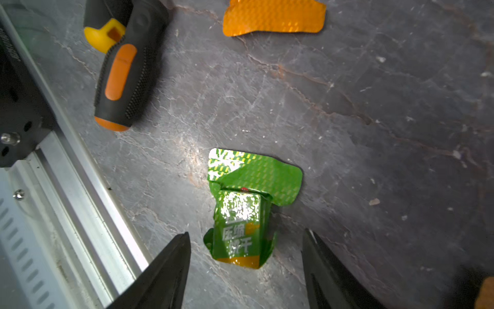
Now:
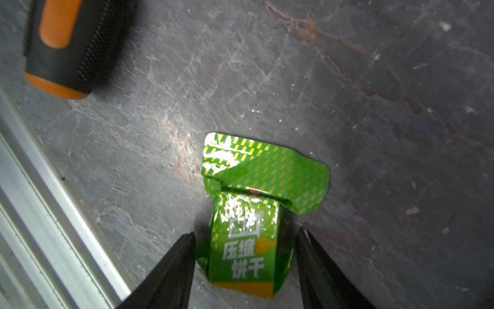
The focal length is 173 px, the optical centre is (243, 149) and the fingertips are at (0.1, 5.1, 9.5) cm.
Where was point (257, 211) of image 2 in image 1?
[245, 203]
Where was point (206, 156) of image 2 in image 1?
[210, 166]
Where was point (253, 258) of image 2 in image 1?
[243, 238]
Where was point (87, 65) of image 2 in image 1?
[130, 108]
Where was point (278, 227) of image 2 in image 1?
[260, 214]
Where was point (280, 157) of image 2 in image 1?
[263, 163]
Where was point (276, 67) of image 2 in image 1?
[258, 98]
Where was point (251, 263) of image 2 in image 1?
[242, 241]
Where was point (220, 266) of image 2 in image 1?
[220, 245]
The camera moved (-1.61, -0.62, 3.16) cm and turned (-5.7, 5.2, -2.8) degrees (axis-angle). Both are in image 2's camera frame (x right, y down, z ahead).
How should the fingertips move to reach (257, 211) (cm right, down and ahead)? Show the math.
Same point in image 1: (245, 203)
Lens distortion: small
Corrected for the turn = (245, 203) rotated by (5.7, -5.2, 2.8) degrees = (227, 184)
Shift in x = 227 - 257 = -30 px
Pixels from centre = 227 - 243 = -16 px
Depth = (focal length * move right - pixels from centre * move ahead) / shift = (173 * (-1.61) - (-16) * 3.16) / (-30) = (-278.53 - (-50.56)) / (-30) = -227.97 / (-30) = 7.6 cm
Right of the camera = (x - centre x) * depth / focal length = (257 - 243) * 7.6 / 173 = 0.6 cm
Down from the camera = (y - centre y) * depth / focal length = (211 - 149) * 7.6 / 173 = 2.7 cm
From the fingertips = (right, down, depth) - fingertips = (0.6, 2.7, 7.6) - (0.1, 5.1, 9.5) = (0.5, -2.4, -1.9) cm
Is that point where the fingertips would close? no
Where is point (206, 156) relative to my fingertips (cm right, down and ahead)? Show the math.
Same point in image 1: (210, 166)
Lens distortion: small
Corrected for the turn = (210, 166) rotated by (5.7, -5.2, 2.8) degrees = (193, 147)
Shift in x = 193 - 206 = -13 px
Pixels from centre = 193 - 243 = -50 px
Depth = (focal length * move right - pixels from centre * move ahead) / shift = (173 * (-1.61) - (-50) * 3.16) / (-13) = (-278.53 - (-158)) / (-13) = -120.53 / (-13) = 9.3 cm
Right of the camera = (x - centre x) * depth / focal length = (206 - 243) * 9.3 / 173 = -2.0 cm
Down from the camera = (y - centre y) * depth / focal length = (156 - 149) * 9.3 / 173 = 0.4 cm
From the fingertips = (right, down, depth) - fingertips = (-2.0, 0.4, 9.3) - (0.1, 5.1, 9.5) = (-2.1, -4.7, -0.2) cm
Is that point where the fingertips would close? no
